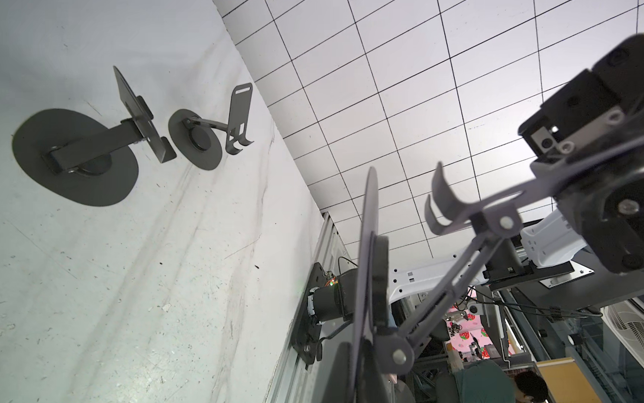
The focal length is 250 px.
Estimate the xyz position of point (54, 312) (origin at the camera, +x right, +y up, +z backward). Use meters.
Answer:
(-0.194, -0.076, -0.199)

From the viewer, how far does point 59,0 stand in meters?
0.275

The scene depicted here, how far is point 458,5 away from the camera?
499mm

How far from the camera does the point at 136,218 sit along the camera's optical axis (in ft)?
0.887

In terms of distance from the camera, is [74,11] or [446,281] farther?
[74,11]

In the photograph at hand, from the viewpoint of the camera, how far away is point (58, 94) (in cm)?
24.8

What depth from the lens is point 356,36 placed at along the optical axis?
55.9 cm

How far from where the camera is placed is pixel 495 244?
9.3 cm

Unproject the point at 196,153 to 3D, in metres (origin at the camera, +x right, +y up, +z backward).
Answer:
(-0.173, 0.063, -0.369)

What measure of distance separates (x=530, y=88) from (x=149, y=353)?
77.9cm

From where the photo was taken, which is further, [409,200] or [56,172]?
[409,200]

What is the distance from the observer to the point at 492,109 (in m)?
0.560

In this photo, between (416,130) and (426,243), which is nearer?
(416,130)

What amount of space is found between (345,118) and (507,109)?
37.7 centimetres

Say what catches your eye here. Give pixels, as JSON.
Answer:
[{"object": "person", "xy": [475, 394]}]

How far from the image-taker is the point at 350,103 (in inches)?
24.42

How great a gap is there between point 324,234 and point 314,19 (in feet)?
1.568

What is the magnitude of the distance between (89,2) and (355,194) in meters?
0.573
